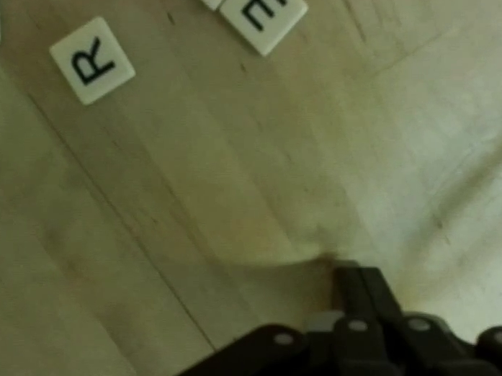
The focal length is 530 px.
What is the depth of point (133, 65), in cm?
15.9
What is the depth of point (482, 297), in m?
0.176
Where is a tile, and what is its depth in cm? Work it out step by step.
Position in the image: (90, 57)
Edge pixels: (65, 78), (118, 45)
Apparent size = sqrt((118 - 65)**2 + (78 - 45)**2) = 62 px
True size ~ 1.9 cm
Depth = focal length * true size / apparent size = 530 * 1.9 / 62 = 16.2 cm
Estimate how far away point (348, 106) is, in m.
0.161
